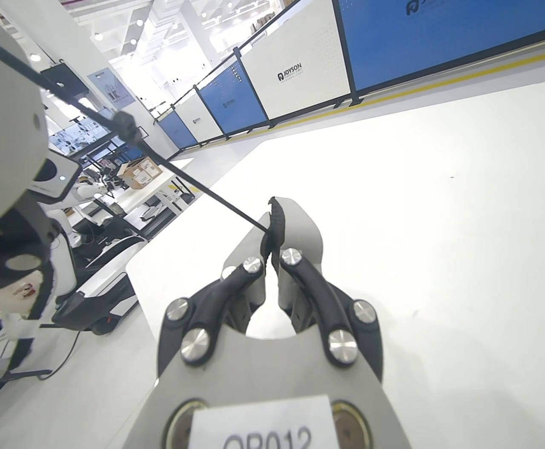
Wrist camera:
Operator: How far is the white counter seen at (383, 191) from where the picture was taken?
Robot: 26.6 centimetres
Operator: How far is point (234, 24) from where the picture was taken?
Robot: 394.4 centimetres
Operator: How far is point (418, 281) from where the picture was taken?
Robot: 17.3 centimetres
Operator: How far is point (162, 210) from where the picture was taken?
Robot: 246.8 centimetres
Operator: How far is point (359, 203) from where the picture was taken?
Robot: 27.0 centimetres
